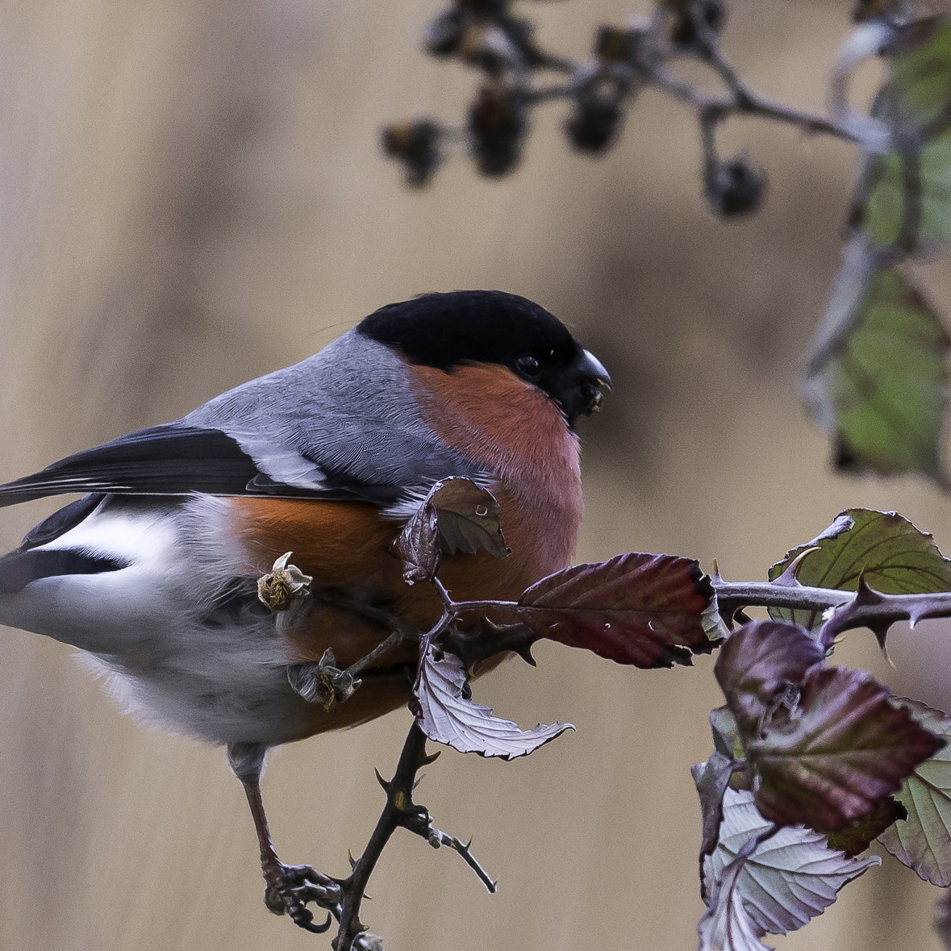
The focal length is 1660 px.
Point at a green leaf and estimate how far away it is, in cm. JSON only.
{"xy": [882, 372], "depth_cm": 25.3}
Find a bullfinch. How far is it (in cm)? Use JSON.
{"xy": [303, 509], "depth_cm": 30.2}
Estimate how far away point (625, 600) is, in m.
0.195
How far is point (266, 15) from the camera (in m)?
0.401
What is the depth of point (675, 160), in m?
0.411
